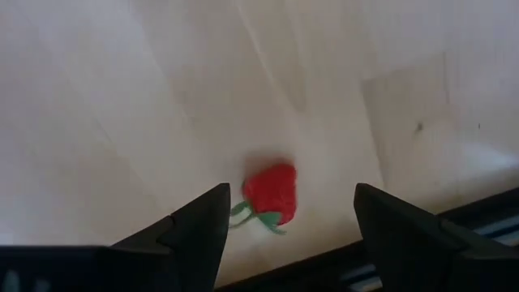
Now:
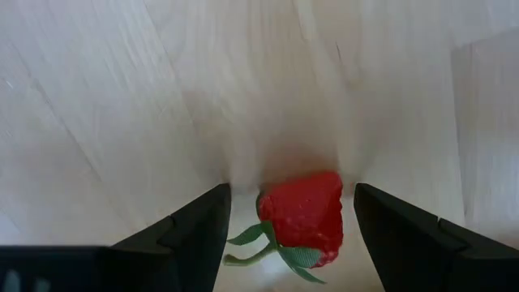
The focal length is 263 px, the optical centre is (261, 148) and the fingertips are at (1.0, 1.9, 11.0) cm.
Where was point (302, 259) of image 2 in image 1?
[271, 220]
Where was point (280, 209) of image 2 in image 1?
[256, 189]
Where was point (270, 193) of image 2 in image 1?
[250, 180]
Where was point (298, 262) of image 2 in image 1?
[269, 222]
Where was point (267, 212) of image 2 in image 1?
[248, 193]
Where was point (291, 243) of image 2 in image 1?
[264, 210]
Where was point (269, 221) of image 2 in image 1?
[250, 198]
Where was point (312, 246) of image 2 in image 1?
[275, 209]
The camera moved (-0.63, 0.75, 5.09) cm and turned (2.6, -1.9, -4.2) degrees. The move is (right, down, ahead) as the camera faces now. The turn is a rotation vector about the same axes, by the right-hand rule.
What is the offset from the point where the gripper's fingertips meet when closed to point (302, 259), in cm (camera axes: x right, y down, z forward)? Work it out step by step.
In image 1: (271, 220)
Lens distortion: small
Corrected for the turn = (271, 220) rotated by (-2.6, 1.9, 4.2) degrees = (274, 234)
Parallax in x = 274 − 302 = -28 px
Pixels from centre = 274 − 261 = 13 px
Depth = (focal length × move right − pixels from centre × move ahead) ÷ parallax = (263 × (-0.63) − 13 × 5.09) ÷ (-28) = (-165.69 − 66.17) ÷ (-28) = -231.86 ÷ (-28) = 8.3 cm
Right of the camera = (x − centre x) × depth ÷ focal length = (302 − 261) × 8.3 ÷ 263 = 1.3 cm
Down from the camera = (y − centre y) × depth ÷ focal length = (259 − 148) × 8.3 ÷ 263 = 3.5 cm
From the fingertips = (right, down, depth) − fingertips = (1.3, 3.5, 8.3) − (1.0, 1.9, 11.0) = (0.3, 1.6, -2.7) cm
Would the fingertips close on that exact spot? maybe
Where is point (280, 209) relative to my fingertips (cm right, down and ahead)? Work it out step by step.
In image 1: (256, 189)
Lens distortion: small
Corrected for the turn = (256, 189) rotated by (-2.6, 1.9, 4.2) degrees = (261, 201)
Parallax in x = 261 − 280 = -19 px
Pixels from centre = 261 − 261 = 0 px
Depth = (focal length × move right − pixels from centre × move ahead) ÷ parallax = (263 × (-0.63) − 0 × 5.09) ÷ (-19) = (-165.69 − 0) ÷ (-19) = -165.69 ÷ (-19) = 8.7 cm
Right of the camera = (x − centre x) × depth ÷ focal length = (280 − 261) × 8.7 ÷ 263 = 0.6 cm
Down from the camera = (y − centre y) × depth ÷ focal length = (209 − 148) × 8.7 ÷ 263 = 2.0 cm
From the fingertips = (right, down, depth) − fingertips = (0.6, 2.0, 8.7) − (1.0, 1.9, 11.0) = (-0.4, 0.1, -2.3) cm
Would the fingertips close on that exact spot? yes
